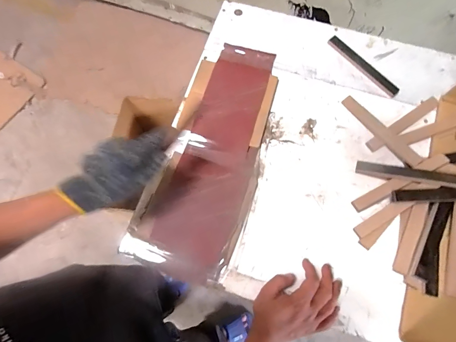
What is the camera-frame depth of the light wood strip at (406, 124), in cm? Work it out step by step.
Opposite edges: (368, 148), (437, 99)
Actual size across the line of sight: about 16.1 cm
Size in the image = sqrt((437 - 368)^2 + (148 - 99)^2) = 85 px
Focal length: about 280 px
Depth = focal length * actual size / size in the image = 280 * 16.1 / 85 = 53.0 cm
